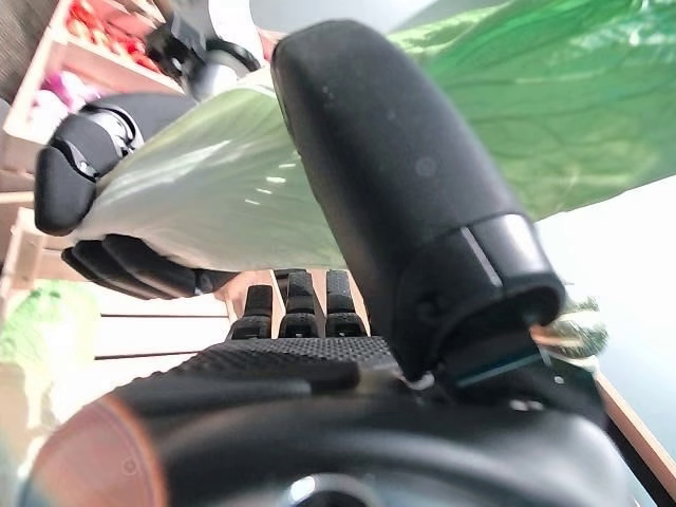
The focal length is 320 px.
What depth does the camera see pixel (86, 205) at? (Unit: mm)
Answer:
about 154 mm
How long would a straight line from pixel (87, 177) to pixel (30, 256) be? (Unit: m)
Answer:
about 0.373 m
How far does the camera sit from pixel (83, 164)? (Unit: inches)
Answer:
about 6.1 in
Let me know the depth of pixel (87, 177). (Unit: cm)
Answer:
about 15.6 cm
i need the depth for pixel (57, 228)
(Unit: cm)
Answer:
about 14.7 cm
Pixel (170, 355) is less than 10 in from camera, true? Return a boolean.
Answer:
false
